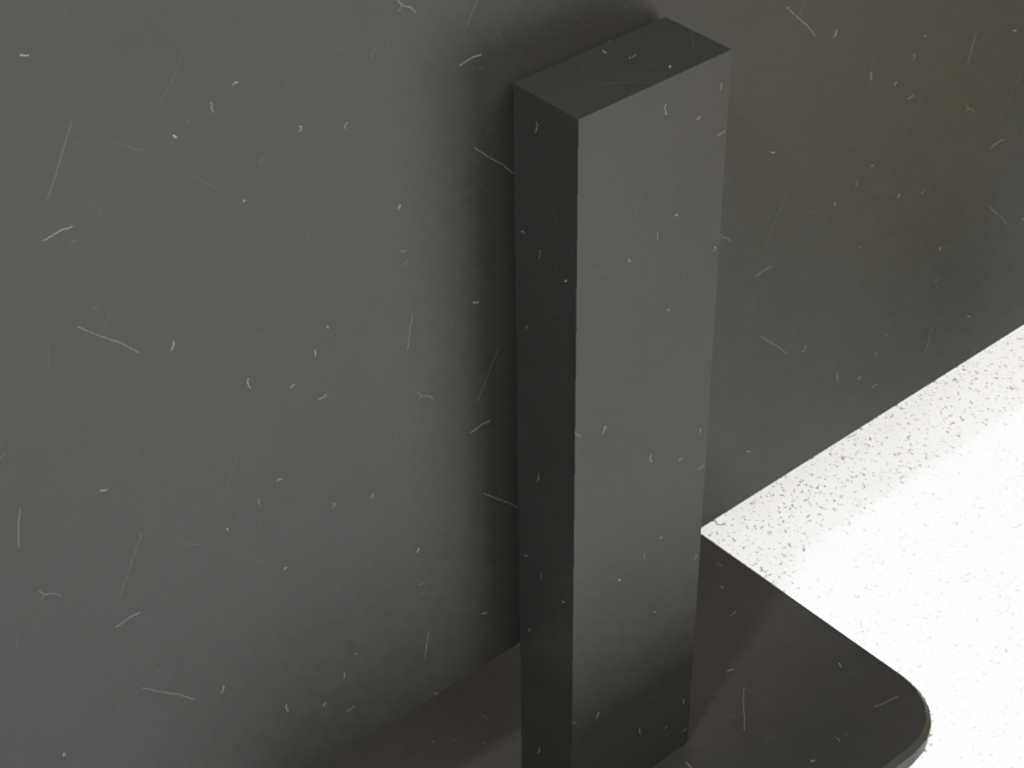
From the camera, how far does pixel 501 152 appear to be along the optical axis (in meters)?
0.518

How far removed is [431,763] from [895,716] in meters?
0.165

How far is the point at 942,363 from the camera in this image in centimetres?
73.7

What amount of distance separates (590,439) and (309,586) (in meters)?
0.090

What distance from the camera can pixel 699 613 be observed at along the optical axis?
0.735 metres

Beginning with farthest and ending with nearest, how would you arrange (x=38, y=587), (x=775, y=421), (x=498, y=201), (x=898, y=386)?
(x=898, y=386) > (x=775, y=421) > (x=498, y=201) > (x=38, y=587)

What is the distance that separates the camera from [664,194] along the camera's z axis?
0.529 m

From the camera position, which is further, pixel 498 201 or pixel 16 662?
pixel 498 201

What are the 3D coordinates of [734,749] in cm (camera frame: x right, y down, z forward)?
(7.7, 12.7, 68.2)

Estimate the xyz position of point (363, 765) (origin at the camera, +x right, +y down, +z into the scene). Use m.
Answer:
(-0.051, 0.132, 0.678)

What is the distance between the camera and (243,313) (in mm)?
483

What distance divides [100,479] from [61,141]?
93mm

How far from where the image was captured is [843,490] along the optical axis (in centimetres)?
80.5

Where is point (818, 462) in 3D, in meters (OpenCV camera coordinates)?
(0.128, 0.033, 0.819)

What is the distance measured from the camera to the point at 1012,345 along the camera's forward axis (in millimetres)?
882

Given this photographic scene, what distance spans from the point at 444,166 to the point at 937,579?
342mm

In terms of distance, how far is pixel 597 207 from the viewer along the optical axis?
1.682ft

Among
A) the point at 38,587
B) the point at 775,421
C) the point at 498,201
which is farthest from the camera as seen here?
the point at 775,421

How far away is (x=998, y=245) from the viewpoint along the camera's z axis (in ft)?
2.375

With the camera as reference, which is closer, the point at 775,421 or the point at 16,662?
the point at 16,662

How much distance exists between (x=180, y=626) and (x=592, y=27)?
19.3 centimetres

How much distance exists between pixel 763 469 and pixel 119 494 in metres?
0.274

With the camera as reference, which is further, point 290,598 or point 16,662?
point 290,598
